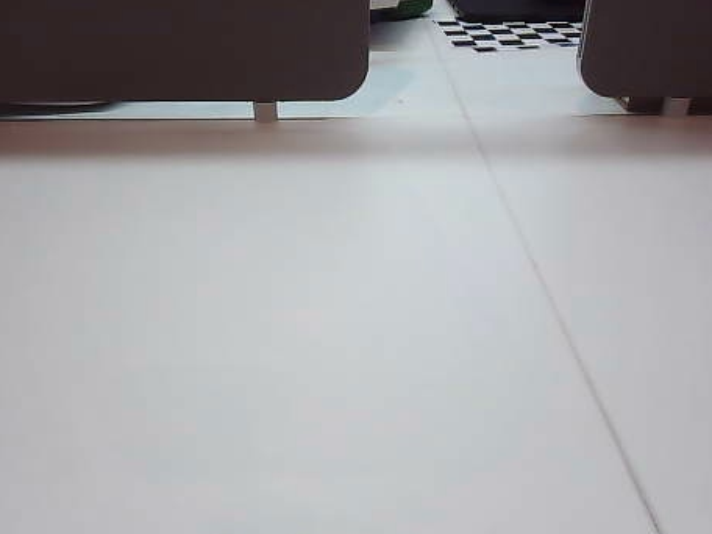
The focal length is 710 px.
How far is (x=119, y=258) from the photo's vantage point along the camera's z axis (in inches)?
18.38

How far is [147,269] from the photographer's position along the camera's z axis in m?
0.455

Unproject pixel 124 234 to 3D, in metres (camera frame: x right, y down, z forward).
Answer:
(-0.163, -0.023, 0.497)

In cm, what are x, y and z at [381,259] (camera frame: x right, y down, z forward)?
(1.7, -0.5, 46.9)

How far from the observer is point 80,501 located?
0.942 feet

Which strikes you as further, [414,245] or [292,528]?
[414,245]

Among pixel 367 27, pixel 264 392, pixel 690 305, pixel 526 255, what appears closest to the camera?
pixel 264 392

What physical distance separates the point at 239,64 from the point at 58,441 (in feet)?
1.465

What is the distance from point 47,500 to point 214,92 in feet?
1.573

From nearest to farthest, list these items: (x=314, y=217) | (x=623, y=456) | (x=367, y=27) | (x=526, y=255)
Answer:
(x=623, y=456) → (x=526, y=255) → (x=314, y=217) → (x=367, y=27)

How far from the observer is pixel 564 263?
1.530 ft

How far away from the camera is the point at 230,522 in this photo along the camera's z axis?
28.0 centimetres

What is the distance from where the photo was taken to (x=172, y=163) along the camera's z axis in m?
0.617

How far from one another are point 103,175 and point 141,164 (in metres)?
0.035

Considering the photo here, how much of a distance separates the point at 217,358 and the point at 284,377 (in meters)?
0.040

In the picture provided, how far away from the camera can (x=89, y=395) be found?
0.346 metres

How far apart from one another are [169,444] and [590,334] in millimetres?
232

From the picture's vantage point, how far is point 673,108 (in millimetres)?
727

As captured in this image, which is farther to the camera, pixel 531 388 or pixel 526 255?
pixel 526 255

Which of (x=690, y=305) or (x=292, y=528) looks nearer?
(x=292, y=528)

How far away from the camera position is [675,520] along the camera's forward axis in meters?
0.284

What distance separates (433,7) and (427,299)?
0.946m

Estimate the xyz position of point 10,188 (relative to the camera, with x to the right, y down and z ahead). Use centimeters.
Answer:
(-27.9, -6.4, 56.9)
